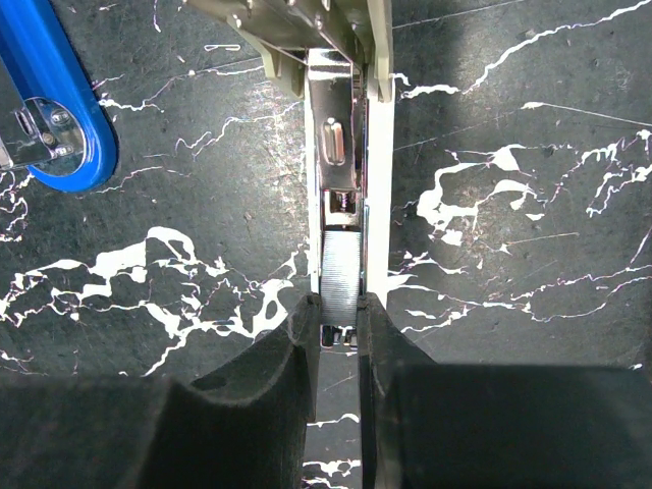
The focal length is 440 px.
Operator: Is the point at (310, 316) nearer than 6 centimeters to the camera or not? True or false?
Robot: false
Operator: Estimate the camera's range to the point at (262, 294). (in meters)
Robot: 0.190 meters
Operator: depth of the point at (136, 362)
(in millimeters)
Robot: 217 millimeters
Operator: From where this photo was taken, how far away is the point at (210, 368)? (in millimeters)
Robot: 210 millimeters
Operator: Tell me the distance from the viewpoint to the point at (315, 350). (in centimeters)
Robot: 11.7 centimeters
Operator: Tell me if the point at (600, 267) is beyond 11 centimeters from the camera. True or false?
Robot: true
